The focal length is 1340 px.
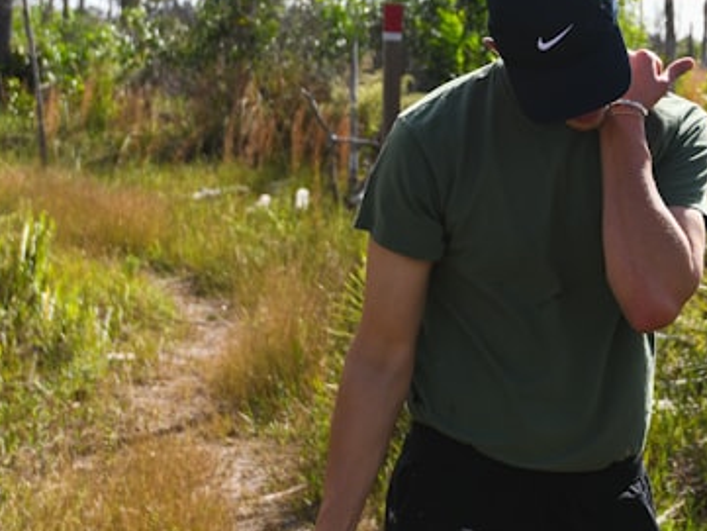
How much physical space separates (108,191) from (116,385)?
449 cm

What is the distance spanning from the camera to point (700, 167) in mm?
2008

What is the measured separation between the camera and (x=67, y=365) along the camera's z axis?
6.45m

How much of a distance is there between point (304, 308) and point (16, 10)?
18.2 m

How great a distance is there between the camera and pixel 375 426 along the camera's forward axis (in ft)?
6.66

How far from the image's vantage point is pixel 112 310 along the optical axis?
7361 mm

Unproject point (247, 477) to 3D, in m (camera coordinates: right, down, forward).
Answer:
(-0.39, 0.80, 5.40)

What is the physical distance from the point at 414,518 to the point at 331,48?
12.7m

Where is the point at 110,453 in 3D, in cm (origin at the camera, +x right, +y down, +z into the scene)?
(-91, 71, 548)

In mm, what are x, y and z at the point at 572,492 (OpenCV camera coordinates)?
(336, 346, 2067)

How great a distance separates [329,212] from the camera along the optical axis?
9737 millimetres

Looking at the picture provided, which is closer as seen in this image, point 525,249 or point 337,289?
point 525,249

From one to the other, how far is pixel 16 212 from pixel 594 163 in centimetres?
810

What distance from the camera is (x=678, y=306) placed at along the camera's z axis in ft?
6.19

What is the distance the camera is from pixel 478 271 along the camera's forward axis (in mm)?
1971

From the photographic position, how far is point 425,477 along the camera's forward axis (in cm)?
211

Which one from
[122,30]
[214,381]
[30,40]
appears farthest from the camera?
[122,30]

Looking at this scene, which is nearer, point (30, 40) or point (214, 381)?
point (214, 381)

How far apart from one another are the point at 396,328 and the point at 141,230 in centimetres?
758

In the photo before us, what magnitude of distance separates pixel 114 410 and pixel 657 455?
2.45 meters

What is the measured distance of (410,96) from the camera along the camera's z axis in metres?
18.7

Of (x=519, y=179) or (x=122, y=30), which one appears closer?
(x=519, y=179)

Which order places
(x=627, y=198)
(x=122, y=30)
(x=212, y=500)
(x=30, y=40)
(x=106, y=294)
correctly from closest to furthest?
(x=627, y=198) → (x=212, y=500) → (x=106, y=294) → (x=30, y=40) → (x=122, y=30)
